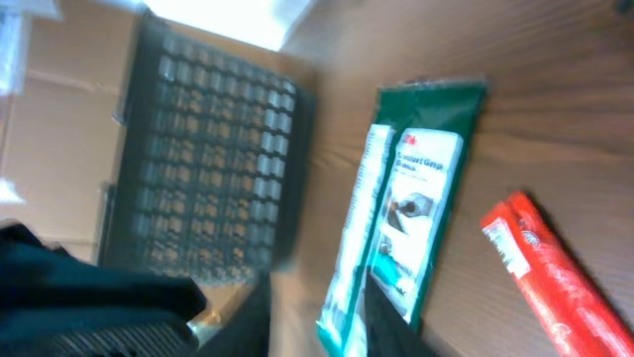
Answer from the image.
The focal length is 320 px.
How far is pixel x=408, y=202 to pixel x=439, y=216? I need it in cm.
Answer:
~3.1 centimeters.
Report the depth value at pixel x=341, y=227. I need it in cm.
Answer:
~40.2 centimeters.
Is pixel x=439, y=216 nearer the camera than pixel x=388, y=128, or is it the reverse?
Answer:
Pixel x=439, y=216.
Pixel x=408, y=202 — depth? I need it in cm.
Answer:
~26.6 centimeters.
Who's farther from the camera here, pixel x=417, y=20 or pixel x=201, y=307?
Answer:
Pixel x=417, y=20.
